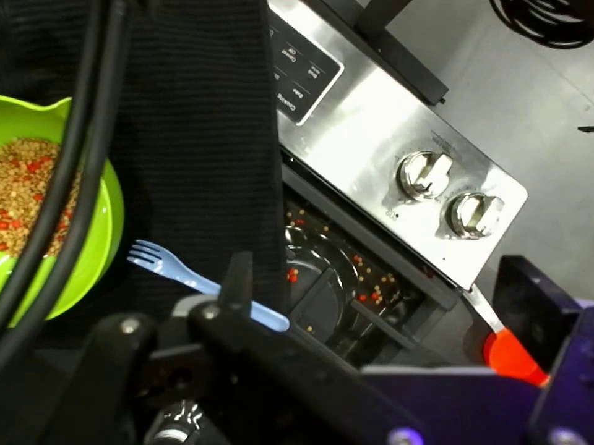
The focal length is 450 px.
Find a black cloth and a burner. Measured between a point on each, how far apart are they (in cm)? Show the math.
Black cloth: pixel (195, 149), depth ≈ 42.8 cm
Burner: pixel (321, 271), depth ≈ 50.7 cm
Difference across the image ≈ 17.5 cm
Depth difference = 50.7 - 42.8 = 7.9 cm
Straight-line distance = sqrt(difference across the image^2 + depth difference^2) = sqrt(17.5^2 + 7.9^2) = 19.2 cm
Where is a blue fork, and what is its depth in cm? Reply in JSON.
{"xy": [148, 255], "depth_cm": 44.7}
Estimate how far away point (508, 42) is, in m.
1.40
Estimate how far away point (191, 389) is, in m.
0.12
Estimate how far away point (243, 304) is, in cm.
12.8
